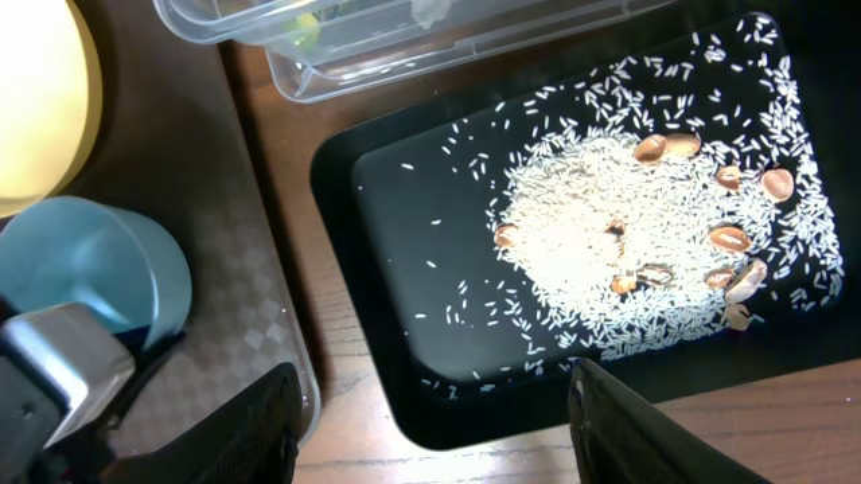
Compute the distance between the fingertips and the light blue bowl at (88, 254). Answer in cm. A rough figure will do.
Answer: 29 cm
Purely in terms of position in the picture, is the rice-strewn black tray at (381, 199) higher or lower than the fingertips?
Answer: higher
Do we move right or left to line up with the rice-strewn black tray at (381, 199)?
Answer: left
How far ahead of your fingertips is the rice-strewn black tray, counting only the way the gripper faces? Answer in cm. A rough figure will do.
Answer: 18 cm
